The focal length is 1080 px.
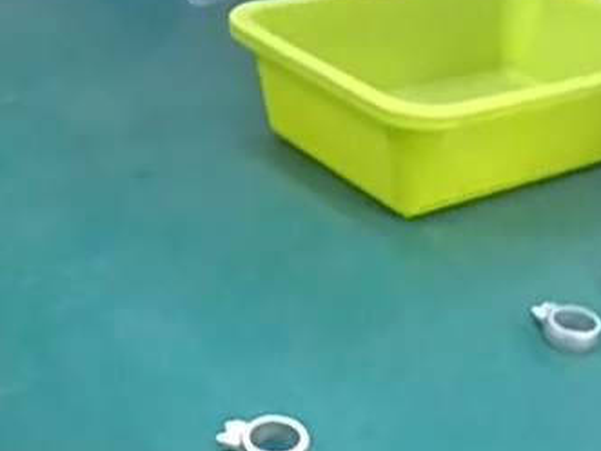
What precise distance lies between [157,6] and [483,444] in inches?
23.70

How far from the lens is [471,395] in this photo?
1.524 ft

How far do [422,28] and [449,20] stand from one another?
0.021m

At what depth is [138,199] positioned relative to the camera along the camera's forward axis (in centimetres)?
60.0

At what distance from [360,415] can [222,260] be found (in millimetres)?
141

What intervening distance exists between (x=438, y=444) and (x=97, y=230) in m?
0.225

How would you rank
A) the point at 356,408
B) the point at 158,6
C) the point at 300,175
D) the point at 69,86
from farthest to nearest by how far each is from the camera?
the point at 158,6, the point at 69,86, the point at 300,175, the point at 356,408

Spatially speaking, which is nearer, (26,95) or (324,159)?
(324,159)

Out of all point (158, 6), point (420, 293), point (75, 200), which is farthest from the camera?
point (158, 6)

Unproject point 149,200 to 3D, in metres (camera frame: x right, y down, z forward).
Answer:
(-0.084, -0.014, 0.602)

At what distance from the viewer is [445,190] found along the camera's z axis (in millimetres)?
593

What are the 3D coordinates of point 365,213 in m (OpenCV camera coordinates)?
(0.037, -0.007, 0.602)

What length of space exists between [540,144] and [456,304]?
13.0cm

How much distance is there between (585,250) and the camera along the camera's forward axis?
57.1 cm

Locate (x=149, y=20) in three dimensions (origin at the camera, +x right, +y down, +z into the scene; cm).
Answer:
(-12.5, -17.0, 89.9)

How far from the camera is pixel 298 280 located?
0.528 m

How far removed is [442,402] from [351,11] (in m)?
0.322

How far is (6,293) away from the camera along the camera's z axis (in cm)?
50.9

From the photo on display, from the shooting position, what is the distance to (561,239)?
579mm

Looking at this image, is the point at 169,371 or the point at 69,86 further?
the point at 69,86

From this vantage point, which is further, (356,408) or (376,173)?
(376,173)

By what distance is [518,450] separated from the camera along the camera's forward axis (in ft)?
1.420

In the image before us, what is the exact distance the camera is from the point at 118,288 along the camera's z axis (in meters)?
0.517
